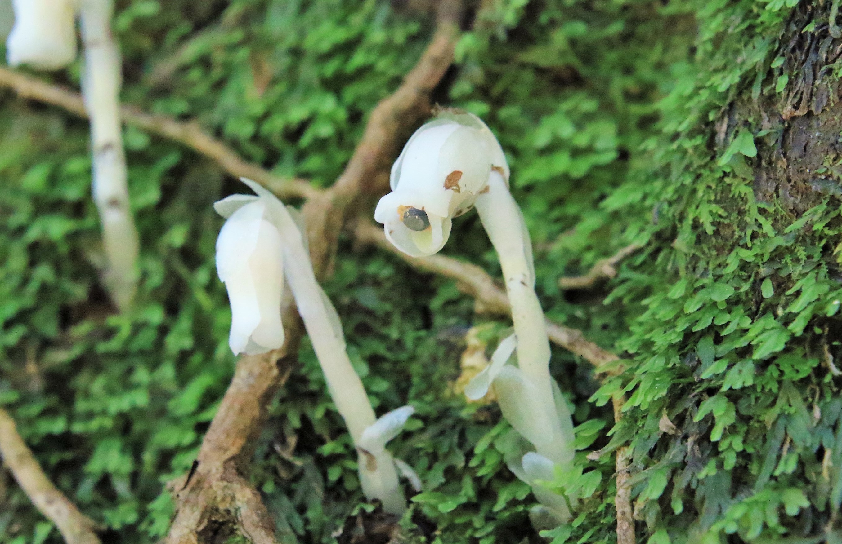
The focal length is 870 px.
Q: please estimate depth for the nodding white flower head located at [251, 272]
A: 4.1 in or so.
Q: How long do you think the nodding white flower head located at [251, 272] is?
A: Probably 0.8 in.
Q: Could you figure out which of the thin brown twig located at [486, 294] and the small white leaflet located at [491, 369] is farther away?
A: That's the thin brown twig.
